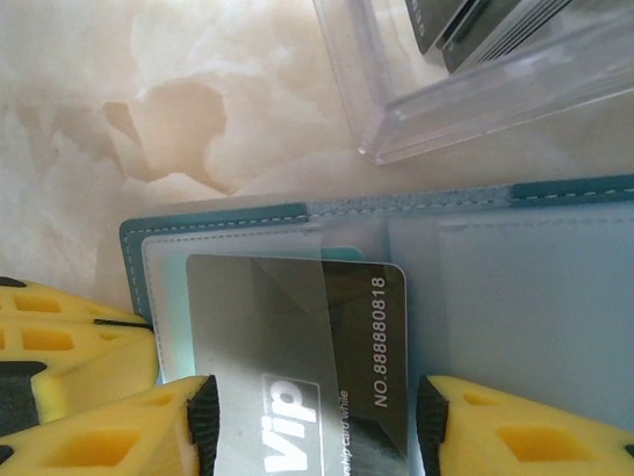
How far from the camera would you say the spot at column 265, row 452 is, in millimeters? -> 111 mm
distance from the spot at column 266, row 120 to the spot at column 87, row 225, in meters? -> 0.068 m
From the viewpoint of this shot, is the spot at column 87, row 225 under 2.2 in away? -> no
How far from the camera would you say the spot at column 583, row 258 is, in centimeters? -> 8.2 cm
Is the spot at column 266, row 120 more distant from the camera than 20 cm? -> no
